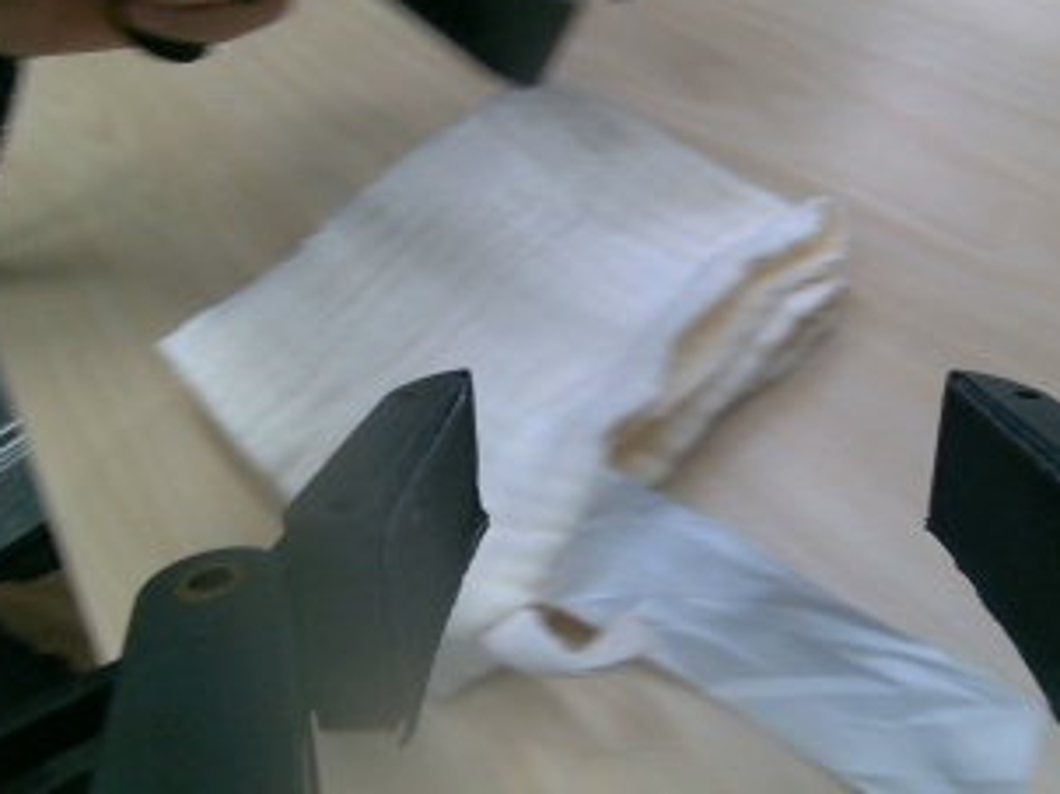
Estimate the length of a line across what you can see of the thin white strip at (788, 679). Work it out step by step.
Actual size ~ 2.8 cm
Edges: (764, 724), (833, 598)
Size in pixels = sqrt((833 - 764)**2 + (724 - 598)**2) = 144 px
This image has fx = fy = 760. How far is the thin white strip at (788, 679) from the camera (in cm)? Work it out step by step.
Depth = focal length * actual size / size in pixels = 760 * 2.8 / 144 = 14.8 cm
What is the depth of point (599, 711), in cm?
14.9
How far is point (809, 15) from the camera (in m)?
0.290
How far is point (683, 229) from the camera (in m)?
0.229
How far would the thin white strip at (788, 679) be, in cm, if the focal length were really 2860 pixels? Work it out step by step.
Depth = focal length * actual size / size in pixels = 2860 * 2.8 / 144 = 55.6 cm
